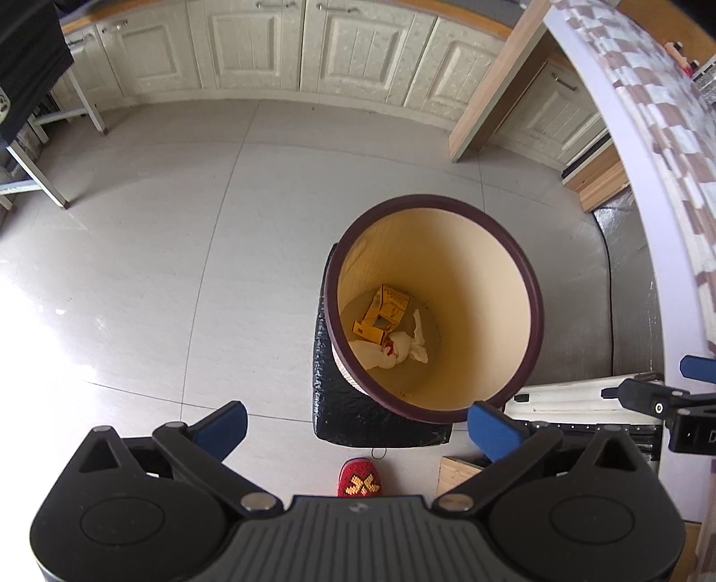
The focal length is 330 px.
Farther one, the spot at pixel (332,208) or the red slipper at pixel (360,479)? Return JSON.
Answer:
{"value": "spot at pixel (332,208)"}
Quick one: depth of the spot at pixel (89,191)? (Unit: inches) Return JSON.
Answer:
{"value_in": 30}
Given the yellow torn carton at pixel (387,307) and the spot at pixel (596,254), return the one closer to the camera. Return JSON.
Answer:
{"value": "yellow torn carton at pixel (387,307)"}
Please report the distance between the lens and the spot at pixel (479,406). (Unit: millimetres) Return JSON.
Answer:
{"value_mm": 130}
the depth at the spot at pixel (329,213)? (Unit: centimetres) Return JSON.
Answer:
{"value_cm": 87}
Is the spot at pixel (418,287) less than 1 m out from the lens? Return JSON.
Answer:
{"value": true}
